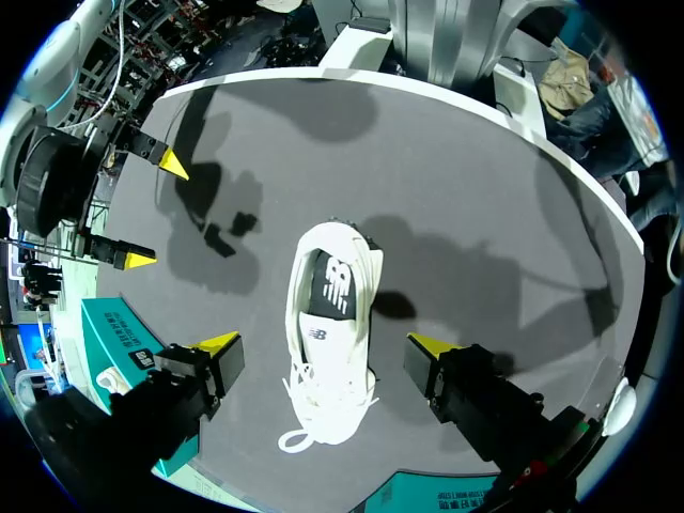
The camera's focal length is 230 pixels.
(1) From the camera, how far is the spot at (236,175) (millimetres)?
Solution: It's 339 mm away.
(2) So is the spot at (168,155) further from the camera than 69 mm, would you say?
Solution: Yep.
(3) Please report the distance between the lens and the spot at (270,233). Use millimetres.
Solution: Maybe 317 mm.
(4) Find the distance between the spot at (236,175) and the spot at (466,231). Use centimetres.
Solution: Somewhere around 36.3 cm.
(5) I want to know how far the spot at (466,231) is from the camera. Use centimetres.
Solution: Approximately 26.4 cm.
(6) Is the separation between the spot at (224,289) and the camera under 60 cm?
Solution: Yep.
